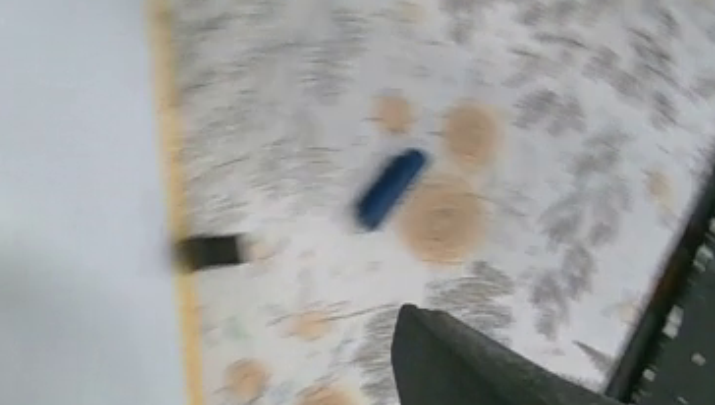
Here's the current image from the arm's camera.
Operator: The point at x=162, y=232 further away than the point at x=605, y=240?
Robot: no
Operator: Report the depth value at the point at x=562, y=288. In meters, please.
Robot: 0.424
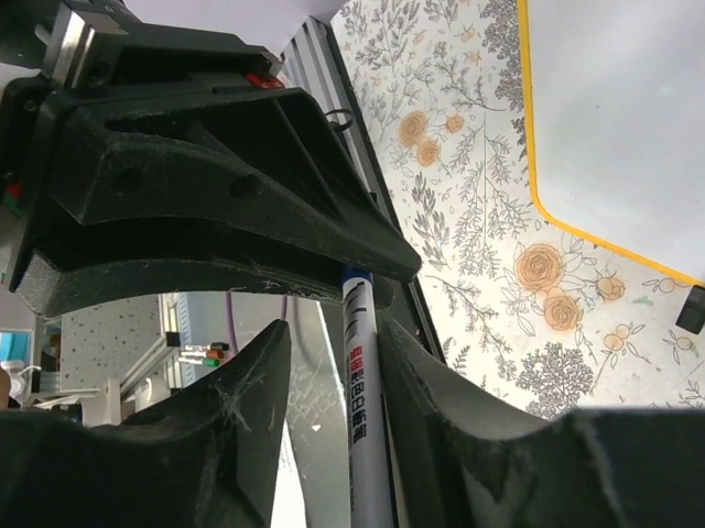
Operator: The point at x=544, y=362 further away than the point at x=284, y=358?
Robot: yes
Operator: Report the depth value at the point at x=675, y=134. In meters, please.
Robot: 0.255
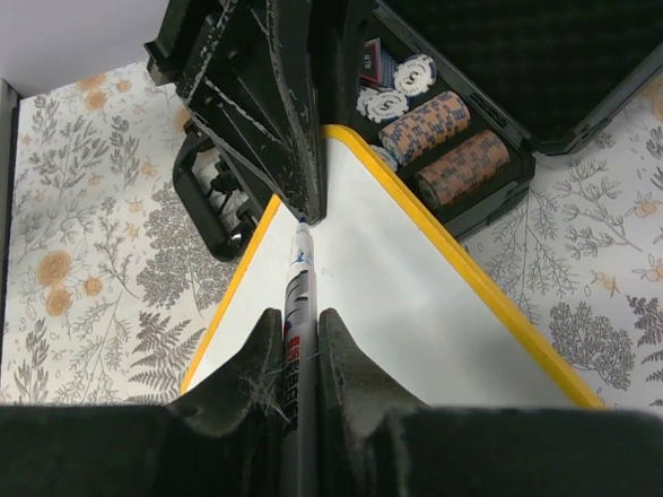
Operator: The point at x=84, y=342 further away than the point at x=259, y=132?
Robot: yes
Operator: Report the depth value at the point at x=443, y=333. In meters, please.
Robot: 0.189
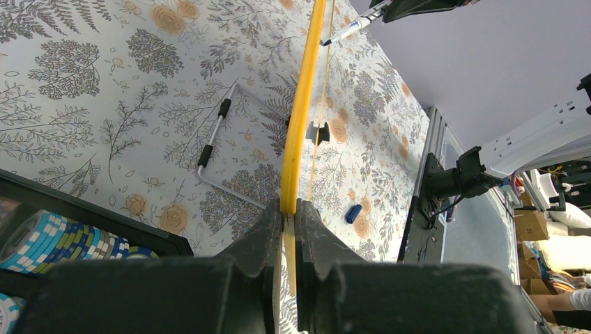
Operator: The point at x=398, y=183 further away than the point at x=539, y=239?
Robot: no
Operator: Report the depth value at the point at x=380, y=85. In meters, please.
Robot: 0.708
